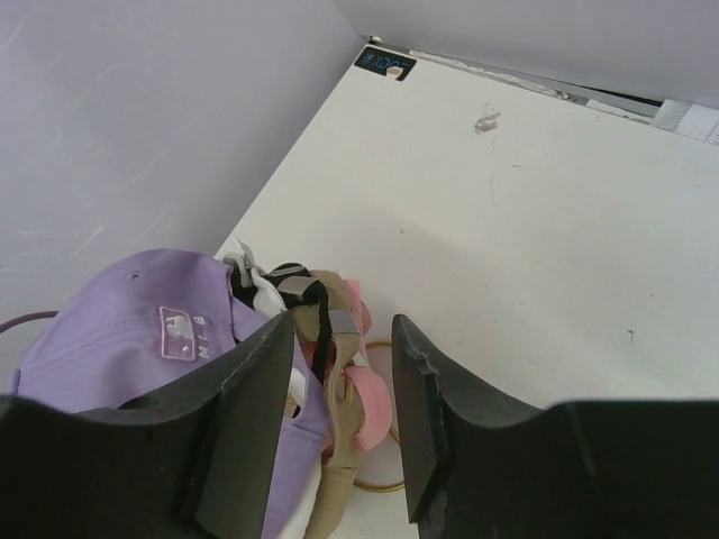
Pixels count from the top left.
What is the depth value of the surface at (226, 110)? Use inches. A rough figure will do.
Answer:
25 in
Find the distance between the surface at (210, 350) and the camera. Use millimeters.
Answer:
213 mm
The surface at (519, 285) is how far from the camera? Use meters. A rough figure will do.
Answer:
0.40 m
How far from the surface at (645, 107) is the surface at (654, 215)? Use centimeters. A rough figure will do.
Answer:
12 cm
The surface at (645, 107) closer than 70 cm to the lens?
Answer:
yep
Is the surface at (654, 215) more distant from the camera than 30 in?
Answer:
nope
